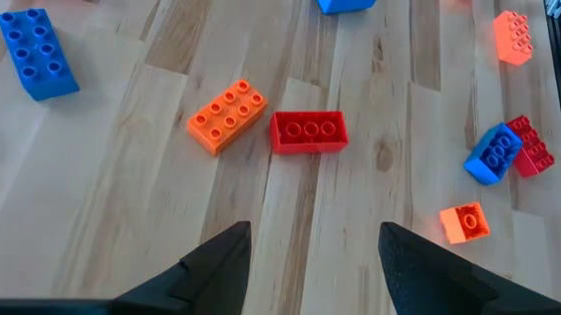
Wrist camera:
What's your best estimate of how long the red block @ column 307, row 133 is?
Approximately 6.8 cm.
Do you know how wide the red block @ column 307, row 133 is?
Somewhere near 3.5 cm.
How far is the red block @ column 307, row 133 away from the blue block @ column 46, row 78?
approx 20.1 cm
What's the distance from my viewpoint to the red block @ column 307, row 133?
About 27.6 cm.
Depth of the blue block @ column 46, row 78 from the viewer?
About 23.4 cm from the camera.
